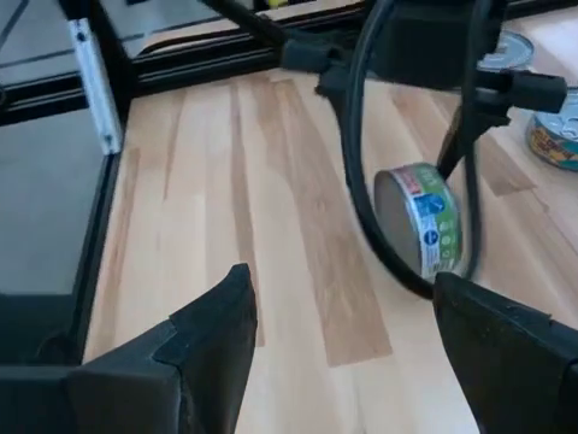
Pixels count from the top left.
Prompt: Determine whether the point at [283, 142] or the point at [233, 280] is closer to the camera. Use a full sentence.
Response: Comparing the point at [283, 142] and the point at [233, 280], the smaller distance from the camera belongs to the point at [233, 280].

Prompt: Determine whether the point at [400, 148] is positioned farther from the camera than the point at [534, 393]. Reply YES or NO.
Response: YES

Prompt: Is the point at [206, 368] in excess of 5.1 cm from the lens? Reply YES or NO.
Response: YES

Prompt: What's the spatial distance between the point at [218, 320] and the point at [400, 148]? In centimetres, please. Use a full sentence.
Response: Taking depth into account, the point at [218, 320] and the point at [400, 148] are 36.1 cm apart.

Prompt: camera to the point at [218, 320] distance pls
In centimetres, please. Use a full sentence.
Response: Looking through the camera, the point at [218, 320] is about 7.8 cm away.

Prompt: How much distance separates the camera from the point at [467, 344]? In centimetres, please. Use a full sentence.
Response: The estimated depth of the point at [467, 344] from the camera is 8.6 cm.

